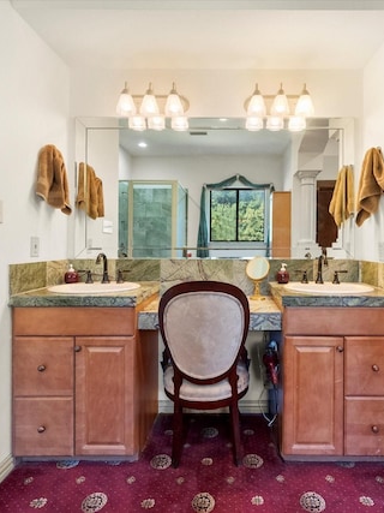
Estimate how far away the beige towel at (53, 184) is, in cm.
189.4
